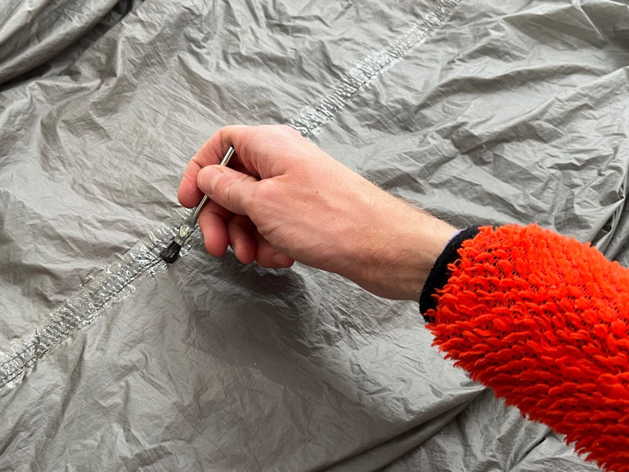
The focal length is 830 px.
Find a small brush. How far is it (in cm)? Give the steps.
Location: (189, 222)
Opposite edges: (166, 262), (234, 146)
Size in pixels = sqrt((234 - 166)^2 + (262 - 146)^2) = 134 px
Physical size: about 9.5 cm
Distance = focal length * physical size / size in pixels = 830 * 9.5 / 134 = 58.8 cm
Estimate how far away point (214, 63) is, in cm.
67.7
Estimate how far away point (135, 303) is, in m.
0.576
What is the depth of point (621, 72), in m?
0.688
